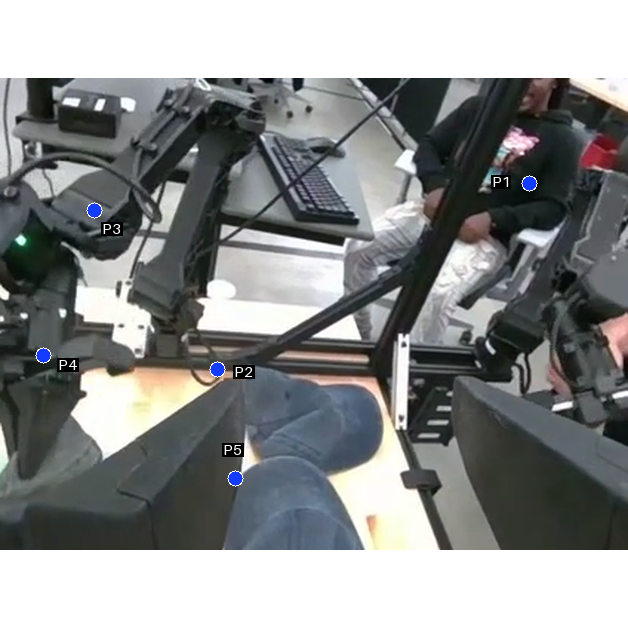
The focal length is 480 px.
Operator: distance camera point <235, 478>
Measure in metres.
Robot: 0.097
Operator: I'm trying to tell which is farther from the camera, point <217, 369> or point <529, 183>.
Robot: point <529, 183>
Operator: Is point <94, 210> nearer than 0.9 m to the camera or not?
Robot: Yes.
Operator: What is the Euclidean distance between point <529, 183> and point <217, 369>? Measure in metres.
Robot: 1.566
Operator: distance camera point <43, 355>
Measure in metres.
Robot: 0.388
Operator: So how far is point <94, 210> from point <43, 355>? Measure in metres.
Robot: 0.145
